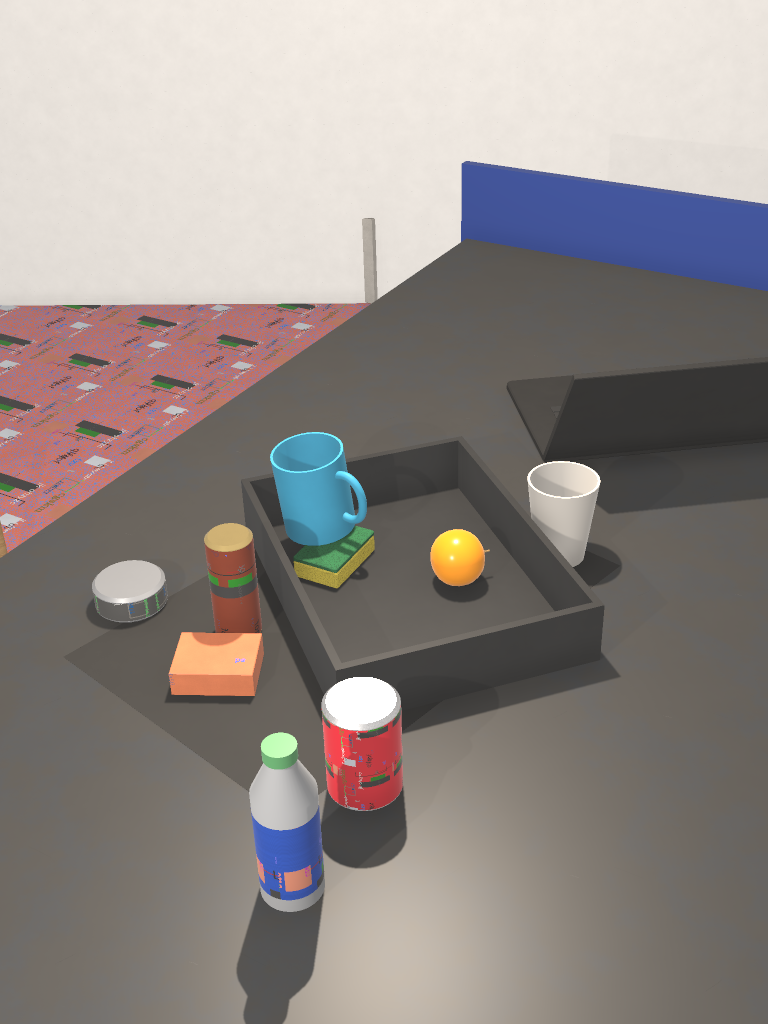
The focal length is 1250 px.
Measured from the camera, the farther of the mug at (316, 491) and the can at (363, 743) is the mug.
The range from the camera to the cup at (564, 512) is 1.46 m.
Looking at the bottle at (287, 827) and pixel (247, 360), the one further back is pixel (247, 360).
Of pixel (545, 646) and pixel (683, 410), nearest the camera position is pixel (545, 646).
Between pixel (489, 771) and pixel (636, 509), the lens is nearest to pixel (489, 771).
The distance from the camera to pixel (184, 246) comes out to 4.45 m.
The distance of the mug at (316, 491) from pixel (545, 646) is about 0.33 m.
The camera depth at pixel (400, 790) is 1.20 m.
